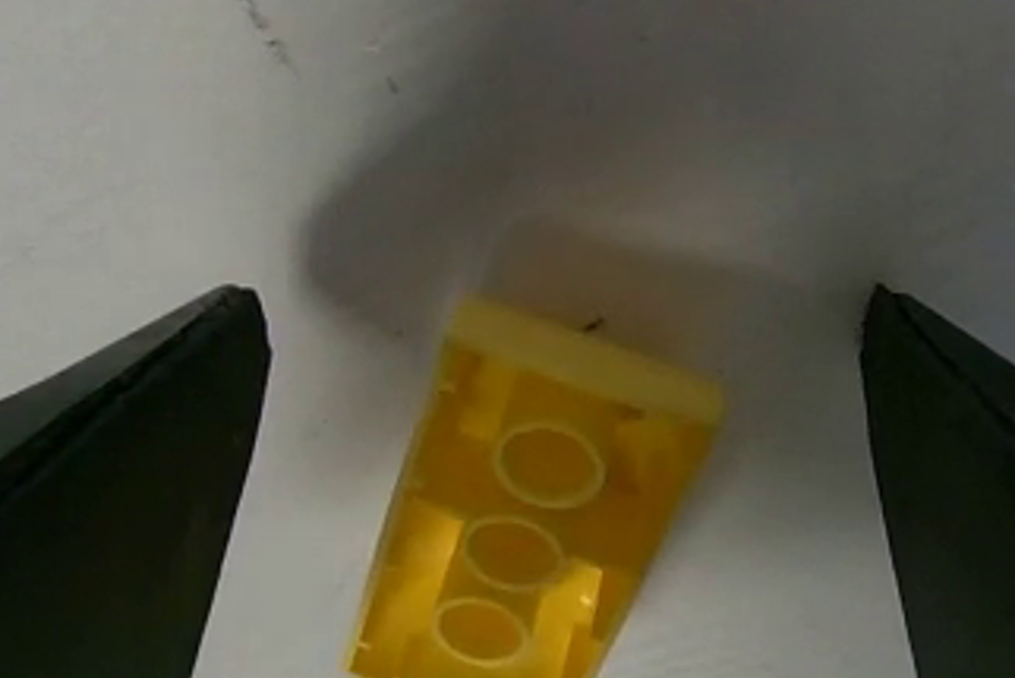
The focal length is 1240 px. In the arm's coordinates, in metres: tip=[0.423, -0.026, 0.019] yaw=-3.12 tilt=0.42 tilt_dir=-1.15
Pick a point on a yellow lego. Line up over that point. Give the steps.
Yellow lego: pixel (562, 443)
Where the gripper would land: (563, 323)
Gap right in the picture ≈ 0.004 m
Gap up in the picture ≈ -0.005 m
Picture right, in the arm's axes = (cos(yaw), sin(yaw)) = (cos(-3.12), sin(-3.12)) = (-1.000, -0.022)
Picture up, in the arm's axes = (-sin(yaw), cos(yaw)) = (0.022, -1.000)
Move = gap right * picture right + gap up * picture up = 0.004 * (-1.000, -0.022) + (-0.005) * (0.022, -1.000) = (-0.004, 0.005) m
New position = tip + move = (0.423, -0.026) + (-0.004, 0.005) = (0.419, -0.021) m
Length of the move = sqrt((-0.004)^2 + 0.005^2) = 0.006 m
Lined up before the move (within 0.02 m)? 0.006 < 0.02, so yes
